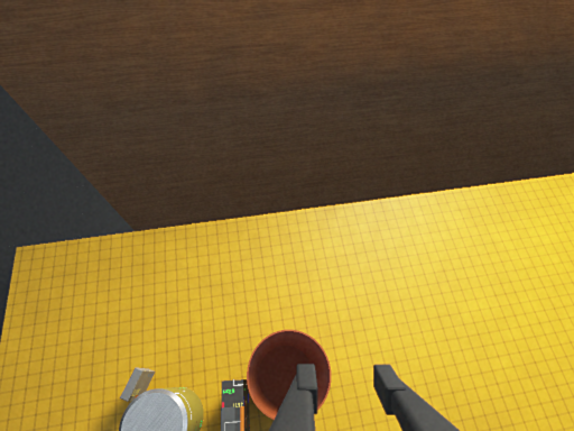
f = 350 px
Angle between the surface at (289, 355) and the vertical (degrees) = 90°
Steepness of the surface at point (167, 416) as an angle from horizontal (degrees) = 0°
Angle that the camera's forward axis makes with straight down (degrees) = 25°
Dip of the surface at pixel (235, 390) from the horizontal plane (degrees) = 0°
